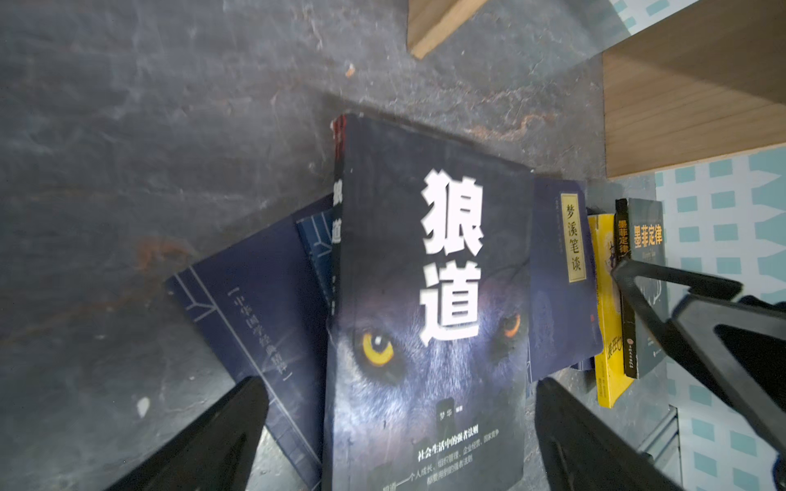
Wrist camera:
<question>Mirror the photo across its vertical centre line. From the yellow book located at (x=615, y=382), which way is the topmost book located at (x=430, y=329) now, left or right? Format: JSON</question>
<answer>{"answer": "right"}</answer>
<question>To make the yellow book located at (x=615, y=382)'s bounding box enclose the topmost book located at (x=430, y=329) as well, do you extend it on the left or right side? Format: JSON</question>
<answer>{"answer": "left"}</answer>
